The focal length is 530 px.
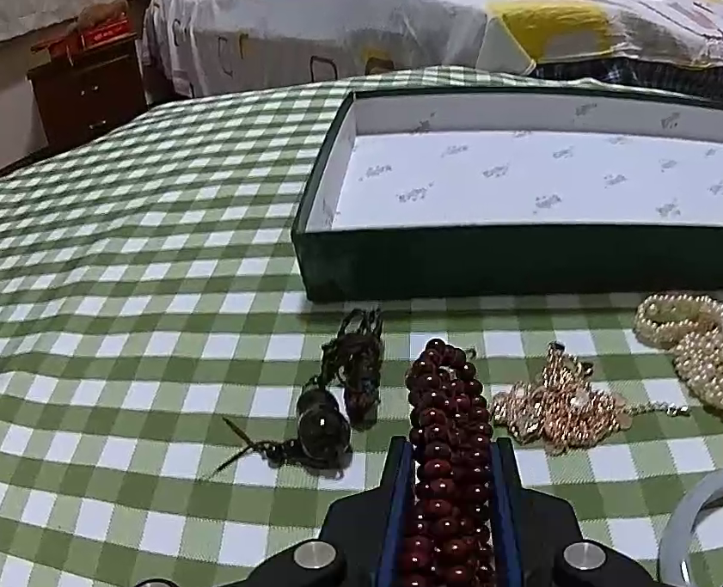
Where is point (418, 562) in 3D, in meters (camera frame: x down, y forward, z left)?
(0.045, 0.081, -0.008)

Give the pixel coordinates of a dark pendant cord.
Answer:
(325, 406)

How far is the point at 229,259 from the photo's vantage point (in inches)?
10.76

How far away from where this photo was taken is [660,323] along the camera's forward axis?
0.193m

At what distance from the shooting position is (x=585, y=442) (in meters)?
0.157

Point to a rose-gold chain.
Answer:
(560, 411)

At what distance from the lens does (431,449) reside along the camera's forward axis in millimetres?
108

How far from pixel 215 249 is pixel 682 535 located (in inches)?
10.00

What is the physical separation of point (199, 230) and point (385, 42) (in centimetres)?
56.6

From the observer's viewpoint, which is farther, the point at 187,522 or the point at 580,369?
the point at 580,369

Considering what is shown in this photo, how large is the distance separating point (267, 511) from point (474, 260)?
0.125 metres

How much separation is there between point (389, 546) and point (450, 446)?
36mm

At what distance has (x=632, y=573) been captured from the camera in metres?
0.060

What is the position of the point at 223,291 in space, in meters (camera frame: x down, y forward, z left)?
(-0.001, 0.251, 0.067)

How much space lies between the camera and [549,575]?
6.5 centimetres

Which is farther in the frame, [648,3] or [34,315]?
[648,3]

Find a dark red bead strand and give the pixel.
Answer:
(449, 501)

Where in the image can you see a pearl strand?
(711, 351)

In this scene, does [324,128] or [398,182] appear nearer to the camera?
[398,182]

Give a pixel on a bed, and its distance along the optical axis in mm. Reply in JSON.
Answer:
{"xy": [453, 20], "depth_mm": 612}

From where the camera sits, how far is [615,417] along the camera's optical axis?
0.163m

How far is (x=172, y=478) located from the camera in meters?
0.167
